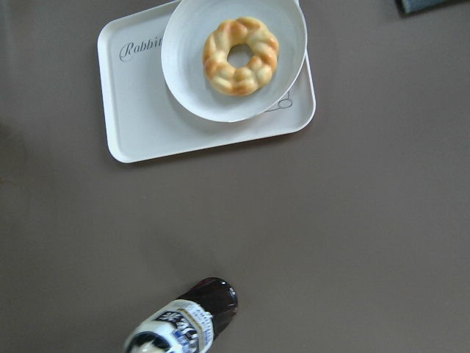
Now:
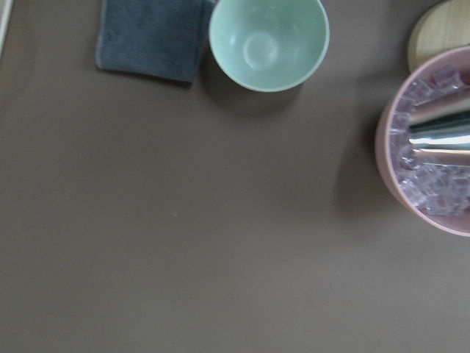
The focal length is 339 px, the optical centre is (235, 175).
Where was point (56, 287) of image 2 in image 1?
[382, 236]
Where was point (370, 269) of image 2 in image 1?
out of view
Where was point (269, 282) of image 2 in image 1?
out of view
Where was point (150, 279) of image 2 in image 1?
out of view
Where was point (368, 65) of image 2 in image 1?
out of view
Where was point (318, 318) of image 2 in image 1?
out of view
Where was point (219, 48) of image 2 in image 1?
out of view
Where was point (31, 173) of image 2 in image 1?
[320, 132]
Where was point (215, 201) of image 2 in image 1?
out of view
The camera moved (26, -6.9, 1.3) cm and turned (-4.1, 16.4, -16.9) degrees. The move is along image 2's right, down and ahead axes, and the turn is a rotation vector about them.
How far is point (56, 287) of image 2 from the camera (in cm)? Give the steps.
Same point in image 1: (382, 236)
Lens distortion: small
Corrected for the turn = (382, 236) rotated by (4.1, -16.4, 16.9) degrees = (259, 231)
Shift in x = 259 - 56 = 203 px
Pixels from centre = 259 - 235 = 24 px
Depth = (focal length × move right - pixels from centre × move ahead) / shift = (339 × 26 - 24 × 1.3) / 203 = (8814 - 31.2) / 203 = 8782.8 / 203 = 43.3 cm
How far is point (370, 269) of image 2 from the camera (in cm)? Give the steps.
Same point in image 1: out of view, so can't triangulate
Depth ≈ 43.8 cm
